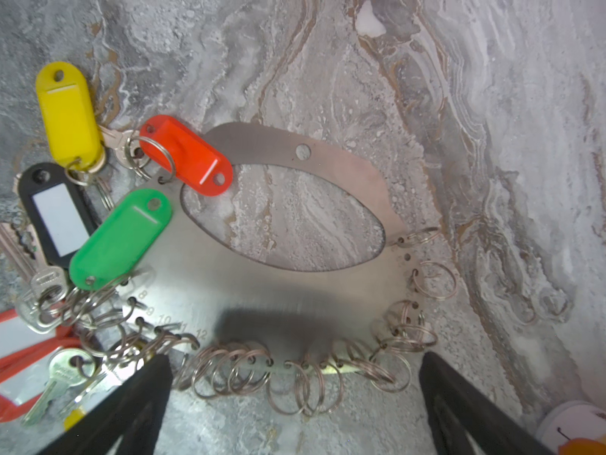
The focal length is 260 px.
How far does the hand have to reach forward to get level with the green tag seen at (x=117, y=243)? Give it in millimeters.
37 mm.
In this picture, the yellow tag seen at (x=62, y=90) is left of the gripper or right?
Left.
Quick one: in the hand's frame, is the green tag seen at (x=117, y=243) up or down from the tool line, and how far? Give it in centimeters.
Up: 2.7 cm.
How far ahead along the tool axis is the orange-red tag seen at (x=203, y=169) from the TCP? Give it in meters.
0.066 m.
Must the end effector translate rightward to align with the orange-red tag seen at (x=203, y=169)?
No.
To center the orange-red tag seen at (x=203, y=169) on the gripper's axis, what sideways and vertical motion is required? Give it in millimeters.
Left: 43 mm and up: 51 mm.
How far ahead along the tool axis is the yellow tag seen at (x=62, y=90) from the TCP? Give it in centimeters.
7.2 cm.
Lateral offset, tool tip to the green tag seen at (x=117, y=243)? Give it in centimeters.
Left: 7.7 cm.
